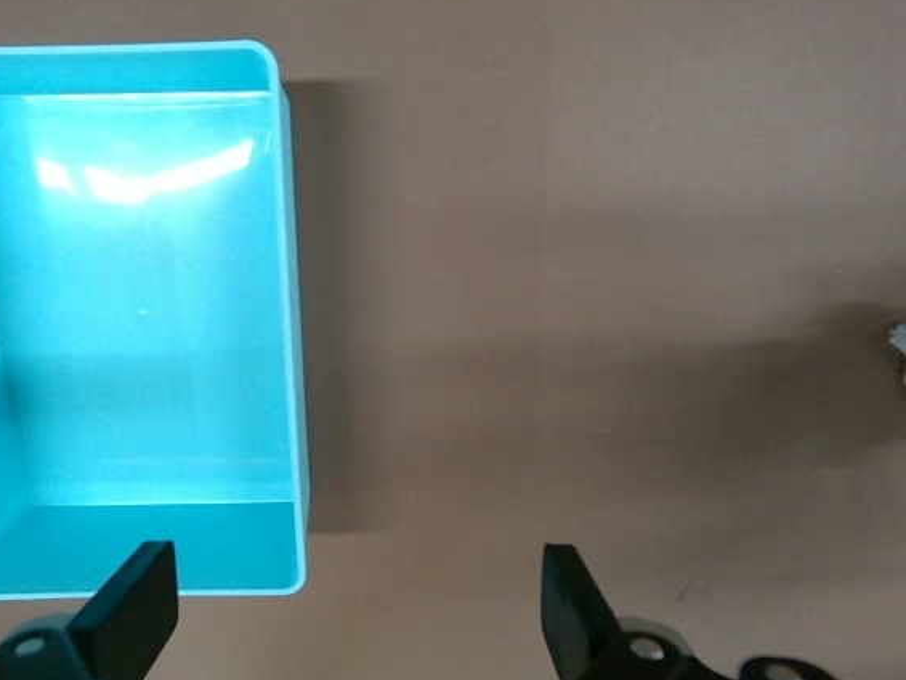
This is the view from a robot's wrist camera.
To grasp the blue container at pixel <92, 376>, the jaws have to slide left.
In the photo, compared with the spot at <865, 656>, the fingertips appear higher.
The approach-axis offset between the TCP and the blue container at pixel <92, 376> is 294 mm.
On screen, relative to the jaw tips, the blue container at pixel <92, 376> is higher.
